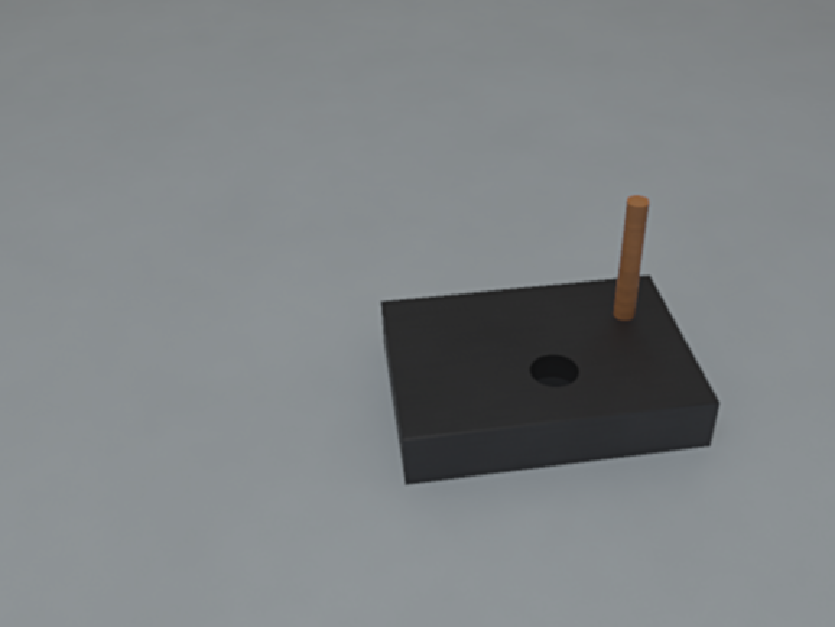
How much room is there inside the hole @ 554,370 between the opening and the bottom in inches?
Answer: 0.4
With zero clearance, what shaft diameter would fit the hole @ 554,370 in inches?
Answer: 0.6
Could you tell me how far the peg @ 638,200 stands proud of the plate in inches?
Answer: 1.7
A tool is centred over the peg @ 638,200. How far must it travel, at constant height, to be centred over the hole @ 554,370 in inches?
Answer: 1.5
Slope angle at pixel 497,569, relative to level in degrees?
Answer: 0
